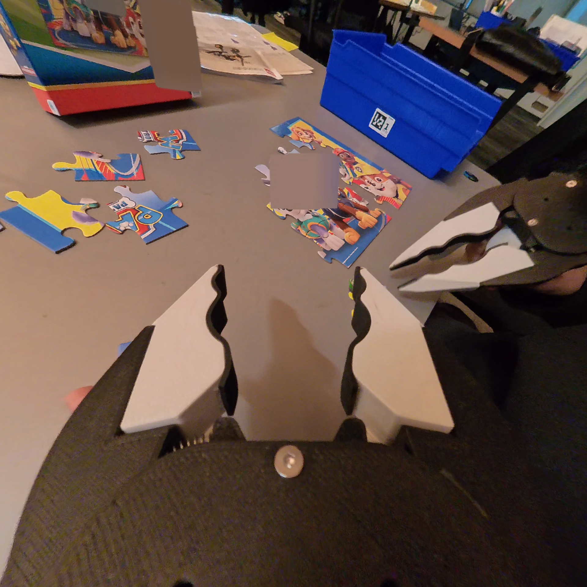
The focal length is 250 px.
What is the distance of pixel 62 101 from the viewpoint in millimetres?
246

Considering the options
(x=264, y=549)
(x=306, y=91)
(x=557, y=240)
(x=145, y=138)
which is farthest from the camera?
(x=306, y=91)

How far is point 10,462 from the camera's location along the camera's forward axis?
0.124 metres

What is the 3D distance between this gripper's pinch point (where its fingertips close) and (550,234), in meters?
0.214

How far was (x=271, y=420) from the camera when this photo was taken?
6.58 inches

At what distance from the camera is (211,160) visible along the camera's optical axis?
30.0cm

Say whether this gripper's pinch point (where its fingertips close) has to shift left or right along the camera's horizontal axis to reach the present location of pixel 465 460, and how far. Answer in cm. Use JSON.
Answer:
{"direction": "right", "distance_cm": 3.8}

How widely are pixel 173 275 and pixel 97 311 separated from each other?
57mm

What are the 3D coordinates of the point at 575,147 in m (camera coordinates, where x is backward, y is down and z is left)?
(-1.384, -0.819, -1.583)

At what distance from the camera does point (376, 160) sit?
0.425 m

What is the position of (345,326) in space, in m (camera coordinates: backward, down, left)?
(-0.225, 0.030, -0.048)

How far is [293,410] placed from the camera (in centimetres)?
17.4

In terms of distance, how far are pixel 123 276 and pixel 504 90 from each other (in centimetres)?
539.4

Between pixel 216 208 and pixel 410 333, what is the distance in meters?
0.236

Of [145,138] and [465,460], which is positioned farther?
[145,138]

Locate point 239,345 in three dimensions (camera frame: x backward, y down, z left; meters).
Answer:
(-0.189, 0.040, 0.041)

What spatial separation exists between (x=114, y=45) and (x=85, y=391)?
34.4cm

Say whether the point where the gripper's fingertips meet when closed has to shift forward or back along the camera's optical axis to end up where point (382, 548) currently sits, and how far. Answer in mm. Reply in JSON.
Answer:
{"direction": "back", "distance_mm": 113}

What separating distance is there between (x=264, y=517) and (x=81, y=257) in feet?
0.748

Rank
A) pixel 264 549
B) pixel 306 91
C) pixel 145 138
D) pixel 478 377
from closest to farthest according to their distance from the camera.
pixel 264 549, pixel 478 377, pixel 145 138, pixel 306 91

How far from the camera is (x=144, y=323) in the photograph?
17.8cm

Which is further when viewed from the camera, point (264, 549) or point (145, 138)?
point (145, 138)

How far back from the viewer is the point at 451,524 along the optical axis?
42mm

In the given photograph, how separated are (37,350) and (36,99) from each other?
304 mm

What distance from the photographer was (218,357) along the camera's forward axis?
0.078 m

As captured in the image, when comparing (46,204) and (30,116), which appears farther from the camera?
(30,116)

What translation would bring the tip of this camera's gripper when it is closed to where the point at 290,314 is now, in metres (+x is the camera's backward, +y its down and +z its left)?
(-0.063, 0.033, 0.003)
